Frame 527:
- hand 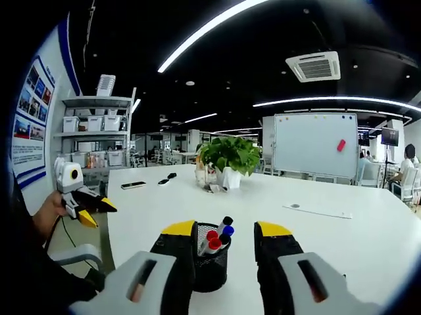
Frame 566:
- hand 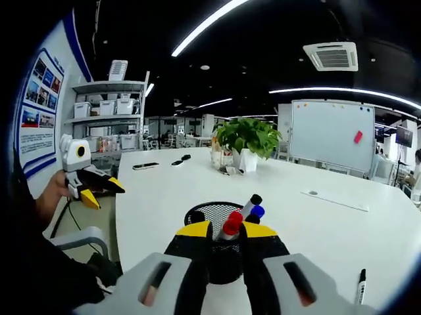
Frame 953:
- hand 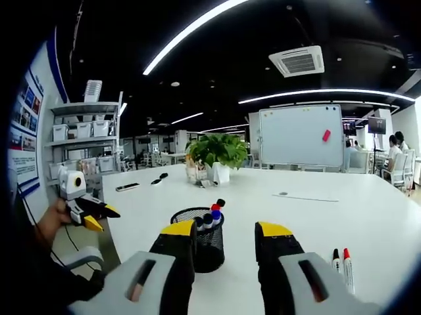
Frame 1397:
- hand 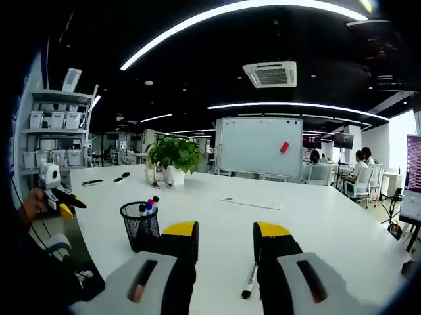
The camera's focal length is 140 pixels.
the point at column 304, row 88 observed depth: 264 centimetres
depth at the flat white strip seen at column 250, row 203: 60 centimetres
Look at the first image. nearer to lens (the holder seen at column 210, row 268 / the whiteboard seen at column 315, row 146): the holder
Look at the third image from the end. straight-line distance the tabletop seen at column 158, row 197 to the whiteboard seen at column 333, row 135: 137 centimetres
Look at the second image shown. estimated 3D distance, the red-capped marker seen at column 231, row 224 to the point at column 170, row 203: 31 centimetres
